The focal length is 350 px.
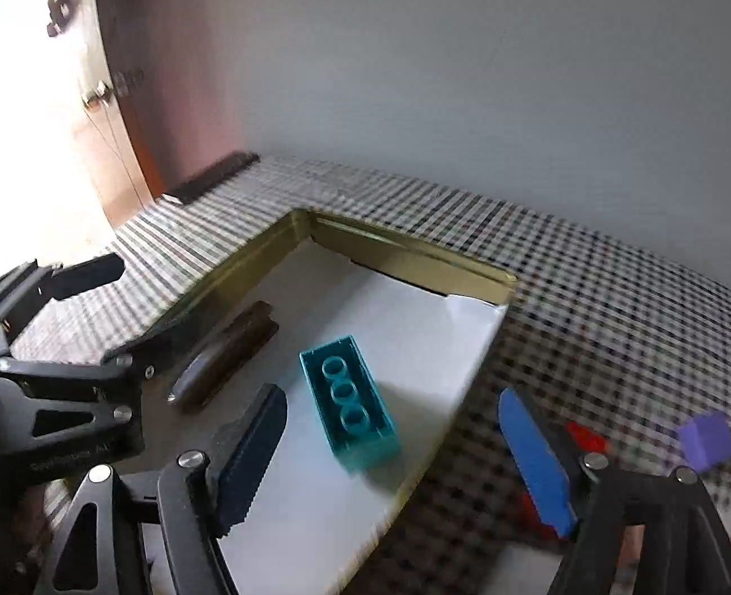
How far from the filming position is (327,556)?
0.142 metres

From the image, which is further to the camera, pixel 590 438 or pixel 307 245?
pixel 307 245

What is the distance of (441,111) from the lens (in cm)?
33.5

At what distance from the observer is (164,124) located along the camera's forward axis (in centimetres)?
70.2

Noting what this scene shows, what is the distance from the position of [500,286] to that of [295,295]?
0.156 m

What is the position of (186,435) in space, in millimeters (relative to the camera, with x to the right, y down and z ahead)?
(-121, 91, 195)

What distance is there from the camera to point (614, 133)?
23.4cm

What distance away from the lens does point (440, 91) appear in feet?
1.047

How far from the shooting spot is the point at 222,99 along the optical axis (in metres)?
0.526

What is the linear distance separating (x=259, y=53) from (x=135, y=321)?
1.366ft

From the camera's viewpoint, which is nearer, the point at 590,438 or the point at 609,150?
the point at 590,438

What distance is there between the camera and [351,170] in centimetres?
44.1

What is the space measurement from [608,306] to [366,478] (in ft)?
0.748

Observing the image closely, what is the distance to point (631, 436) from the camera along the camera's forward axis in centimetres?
15.8

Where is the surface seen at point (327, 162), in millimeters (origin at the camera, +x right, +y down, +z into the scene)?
(-58, -197, 477)

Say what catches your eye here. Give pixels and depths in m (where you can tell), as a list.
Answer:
- purple block [706, 442]
- gold-rimmed tray [422, 259]: 0.242 m
- dark brown bar [236, 355]: 0.222 m
- teal toy brick [351, 402]: 0.160 m
- white box [517, 586]

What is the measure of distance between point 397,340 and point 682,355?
23.5cm

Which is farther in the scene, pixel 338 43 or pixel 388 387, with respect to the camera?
pixel 338 43
